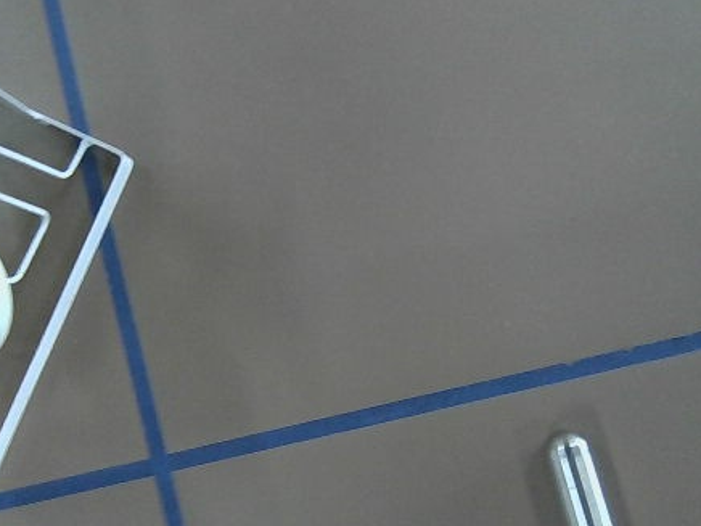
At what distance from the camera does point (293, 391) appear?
41.2 centimeters
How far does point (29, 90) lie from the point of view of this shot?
43.5 centimeters
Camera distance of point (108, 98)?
43.3 centimeters
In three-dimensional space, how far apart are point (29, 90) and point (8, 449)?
20.6 centimeters
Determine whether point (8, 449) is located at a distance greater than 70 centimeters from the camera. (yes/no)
no
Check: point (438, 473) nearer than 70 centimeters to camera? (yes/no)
yes
